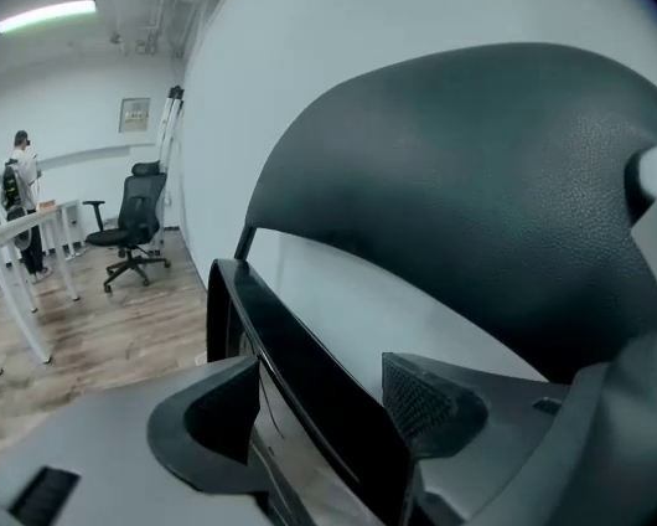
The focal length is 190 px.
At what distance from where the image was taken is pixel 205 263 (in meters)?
1.127

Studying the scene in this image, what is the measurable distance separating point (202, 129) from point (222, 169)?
529 mm

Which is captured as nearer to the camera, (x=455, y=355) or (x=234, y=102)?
(x=455, y=355)

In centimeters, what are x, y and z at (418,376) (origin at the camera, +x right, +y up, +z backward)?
(3.7, -4.6, -6.5)

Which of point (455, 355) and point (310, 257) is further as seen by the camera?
point (310, 257)

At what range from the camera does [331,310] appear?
1.097 feet

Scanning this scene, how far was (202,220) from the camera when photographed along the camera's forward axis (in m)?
0.986

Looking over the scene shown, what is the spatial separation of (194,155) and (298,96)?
124.7 cm

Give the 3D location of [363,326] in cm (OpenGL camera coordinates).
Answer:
(5.7, -10.3, -28.8)

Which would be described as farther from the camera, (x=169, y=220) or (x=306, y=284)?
(x=169, y=220)

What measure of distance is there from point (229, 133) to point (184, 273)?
59.20 inches

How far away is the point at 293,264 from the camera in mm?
393

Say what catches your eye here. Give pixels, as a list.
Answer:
- office chair [132,217]
- person [20,187]
- padded backrest [460,200]

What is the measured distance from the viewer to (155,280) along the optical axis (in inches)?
50.91

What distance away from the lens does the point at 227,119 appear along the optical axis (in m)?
0.517

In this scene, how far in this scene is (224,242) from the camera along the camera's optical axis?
0.700 m

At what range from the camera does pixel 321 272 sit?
13.08 inches

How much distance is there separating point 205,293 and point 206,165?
94.2 cm
